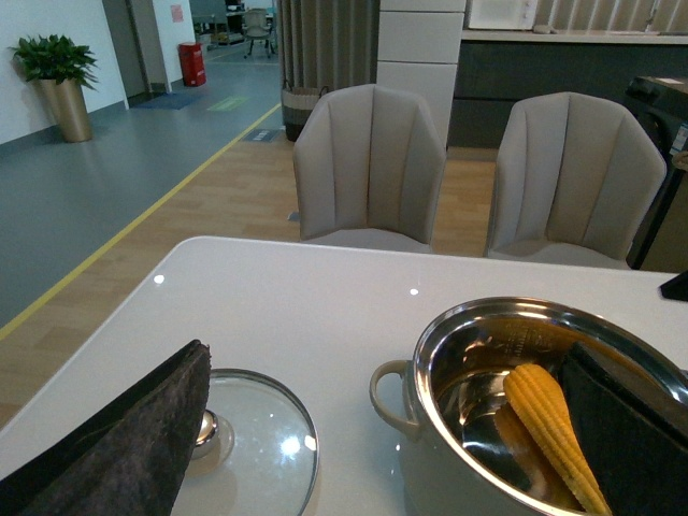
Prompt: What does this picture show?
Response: A robot's or hand-held gripper's dark fingers reach over a white table, with an ear of corn in a metal pot and a glass lid lying nearby.

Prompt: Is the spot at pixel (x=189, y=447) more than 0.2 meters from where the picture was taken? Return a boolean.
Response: false

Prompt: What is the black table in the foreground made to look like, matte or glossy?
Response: The table is white, and it looks glossy.

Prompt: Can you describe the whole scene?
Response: A glossy white table fills the foreground, holding a pot with food inside and a separate lid, with dark gripper fingers at the edges. Two padded chairs stand on the far side of the table. Behind them are cabinets, a curtain, a potted plant and a floor that is part wood-look and part grey-blue, divided by a yellow line.

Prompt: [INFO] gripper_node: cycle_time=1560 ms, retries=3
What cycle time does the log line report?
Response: The log line reports a cycle time of 1560 ms.

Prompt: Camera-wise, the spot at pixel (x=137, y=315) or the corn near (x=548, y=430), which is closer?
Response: the corn near (x=548, y=430)

